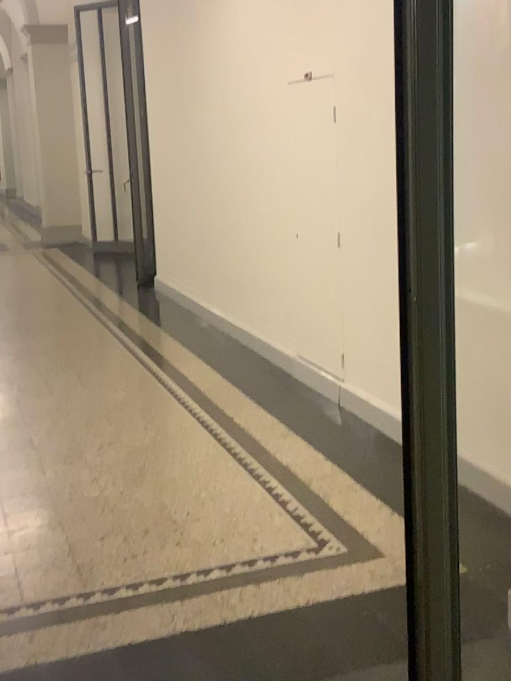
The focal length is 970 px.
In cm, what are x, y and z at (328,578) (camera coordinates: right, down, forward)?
(24, 78, 326)

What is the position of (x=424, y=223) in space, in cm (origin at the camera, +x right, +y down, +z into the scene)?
(36, -25, 202)

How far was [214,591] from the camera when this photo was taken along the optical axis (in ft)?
10.5

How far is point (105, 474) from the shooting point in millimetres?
4323

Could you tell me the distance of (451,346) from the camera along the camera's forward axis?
212 cm

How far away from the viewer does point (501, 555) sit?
9.93 feet

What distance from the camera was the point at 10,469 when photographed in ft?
14.5

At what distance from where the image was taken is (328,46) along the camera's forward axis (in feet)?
15.6

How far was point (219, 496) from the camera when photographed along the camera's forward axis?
13.2ft

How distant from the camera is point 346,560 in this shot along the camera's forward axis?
338cm

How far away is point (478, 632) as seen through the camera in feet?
9.21
